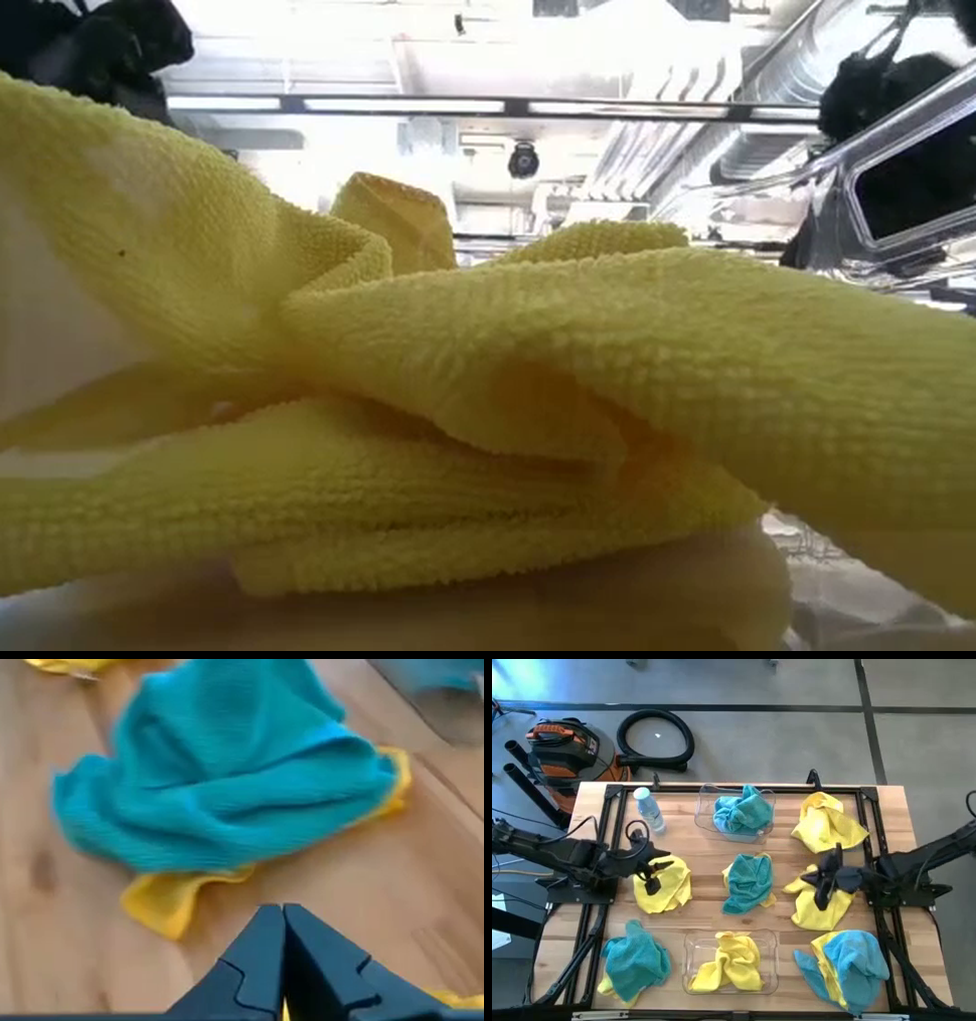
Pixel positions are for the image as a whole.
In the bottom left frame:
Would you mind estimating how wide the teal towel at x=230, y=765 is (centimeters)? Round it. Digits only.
18
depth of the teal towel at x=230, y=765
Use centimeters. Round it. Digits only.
25
